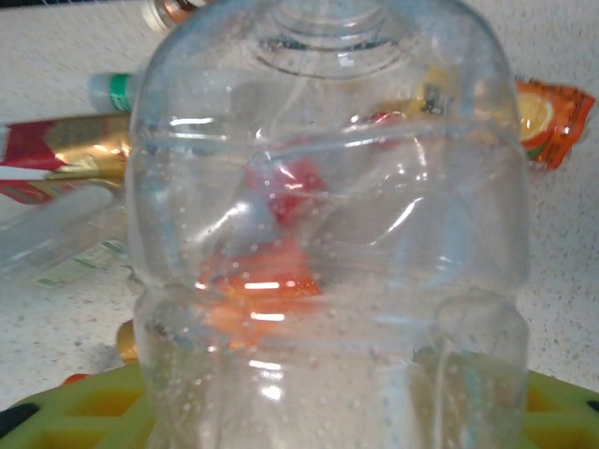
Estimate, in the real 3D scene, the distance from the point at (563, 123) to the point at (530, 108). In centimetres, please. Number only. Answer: 2.4
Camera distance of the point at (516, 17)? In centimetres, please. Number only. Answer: 37.0
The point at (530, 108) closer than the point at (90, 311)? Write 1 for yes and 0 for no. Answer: 1
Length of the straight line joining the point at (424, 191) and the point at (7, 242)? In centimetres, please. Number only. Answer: 34.7
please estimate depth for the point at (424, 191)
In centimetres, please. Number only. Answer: 30.9
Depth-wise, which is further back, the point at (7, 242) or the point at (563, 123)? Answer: point at (7, 242)
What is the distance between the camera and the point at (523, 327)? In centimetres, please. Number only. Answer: 26.4
